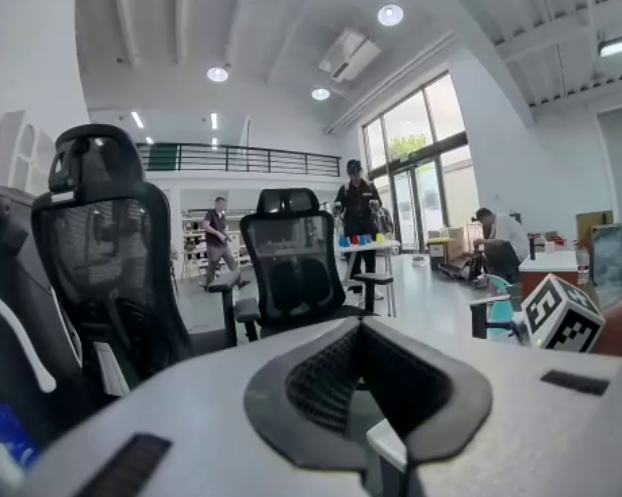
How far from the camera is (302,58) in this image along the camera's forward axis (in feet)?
14.158

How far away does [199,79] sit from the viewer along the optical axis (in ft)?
15.472

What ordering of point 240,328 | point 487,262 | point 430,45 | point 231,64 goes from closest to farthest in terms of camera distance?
point 240,328 < point 487,262 < point 430,45 < point 231,64

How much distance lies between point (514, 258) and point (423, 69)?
15.421 ft

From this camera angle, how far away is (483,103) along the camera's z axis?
241.0cm

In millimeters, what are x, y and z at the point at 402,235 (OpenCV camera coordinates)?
(2553, -323, 5359)

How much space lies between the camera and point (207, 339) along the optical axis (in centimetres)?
86.5

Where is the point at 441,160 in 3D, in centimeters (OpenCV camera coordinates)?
(305.1, -207.4, 389.2)

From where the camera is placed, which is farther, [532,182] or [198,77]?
[198,77]

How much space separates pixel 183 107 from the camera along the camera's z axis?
4.911 m

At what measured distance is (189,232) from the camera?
18.353ft

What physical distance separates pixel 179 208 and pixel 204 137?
7.949 feet

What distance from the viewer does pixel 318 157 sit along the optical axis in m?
6.447

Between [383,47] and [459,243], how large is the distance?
5.103 m

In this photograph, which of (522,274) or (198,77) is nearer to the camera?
(522,274)

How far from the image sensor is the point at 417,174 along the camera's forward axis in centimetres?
460.4

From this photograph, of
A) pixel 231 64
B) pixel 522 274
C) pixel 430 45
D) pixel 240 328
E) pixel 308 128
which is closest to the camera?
pixel 522 274

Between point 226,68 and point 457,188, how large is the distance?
671.2 centimetres

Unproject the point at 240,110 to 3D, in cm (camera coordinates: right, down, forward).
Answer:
(-238.7, -417.2, 549.6)

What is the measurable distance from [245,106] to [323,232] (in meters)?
6.483

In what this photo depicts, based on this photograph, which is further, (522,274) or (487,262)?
(487,262)

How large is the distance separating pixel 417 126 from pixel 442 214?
8.044 ft

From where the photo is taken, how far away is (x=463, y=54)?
2.343 meters
